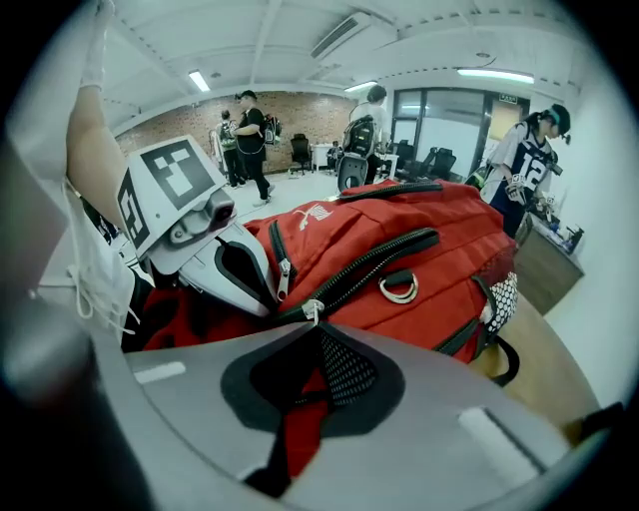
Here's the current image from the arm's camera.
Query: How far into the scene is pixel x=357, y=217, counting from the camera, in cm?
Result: approximately 15.4 centimeters
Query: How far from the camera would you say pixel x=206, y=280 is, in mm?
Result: approximately 108 millimeters
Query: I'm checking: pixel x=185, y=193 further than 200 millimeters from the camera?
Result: no
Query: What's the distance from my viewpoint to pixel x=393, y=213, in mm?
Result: approximately 133 millimeters
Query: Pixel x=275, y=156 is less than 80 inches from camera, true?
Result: no
